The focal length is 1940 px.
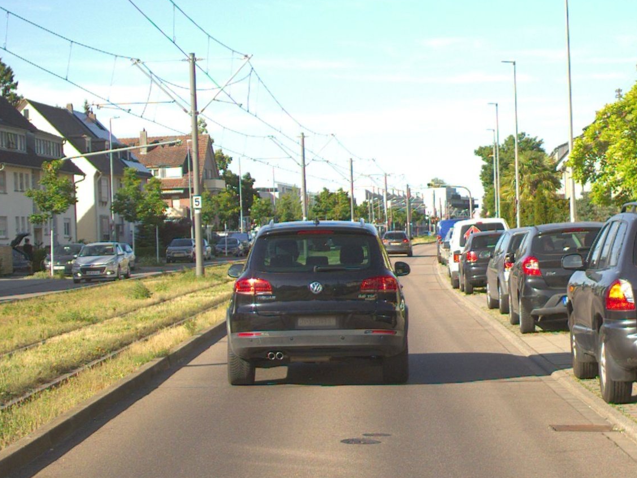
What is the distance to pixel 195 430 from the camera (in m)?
15.5

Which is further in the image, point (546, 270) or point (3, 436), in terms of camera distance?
point (546, 270)

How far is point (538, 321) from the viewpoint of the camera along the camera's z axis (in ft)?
88.3

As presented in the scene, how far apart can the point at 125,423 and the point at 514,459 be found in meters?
4.06

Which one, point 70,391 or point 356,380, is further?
point 356,380

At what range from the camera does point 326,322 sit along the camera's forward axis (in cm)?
1847

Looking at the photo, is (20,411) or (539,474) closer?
(539,474)

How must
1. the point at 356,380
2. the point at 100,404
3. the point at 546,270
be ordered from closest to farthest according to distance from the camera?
the point at 100,404 < the point at 356,380 < the point at 546,270

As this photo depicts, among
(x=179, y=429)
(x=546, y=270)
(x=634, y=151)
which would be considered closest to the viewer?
(x=179, y=429)

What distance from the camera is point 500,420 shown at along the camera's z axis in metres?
16.2

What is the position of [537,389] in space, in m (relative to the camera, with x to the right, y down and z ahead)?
(2.15, 1.47, 18.96)

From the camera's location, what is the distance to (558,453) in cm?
1374

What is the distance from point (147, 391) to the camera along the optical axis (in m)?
19.1

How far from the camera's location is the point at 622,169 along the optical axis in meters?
47.7

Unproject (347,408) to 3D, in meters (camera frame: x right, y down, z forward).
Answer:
(0.26, 1.50, 17.27)

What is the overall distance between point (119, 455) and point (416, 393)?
18.4 ft

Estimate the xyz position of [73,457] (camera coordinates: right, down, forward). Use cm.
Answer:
(-173, 153, 1369)

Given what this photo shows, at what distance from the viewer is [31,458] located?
12.7 meters

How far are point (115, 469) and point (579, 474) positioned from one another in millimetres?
3090

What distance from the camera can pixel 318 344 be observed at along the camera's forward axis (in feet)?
60.8

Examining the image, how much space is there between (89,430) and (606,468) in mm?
4409

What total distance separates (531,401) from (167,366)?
16.0ft

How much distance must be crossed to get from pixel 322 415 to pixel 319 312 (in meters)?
2.16
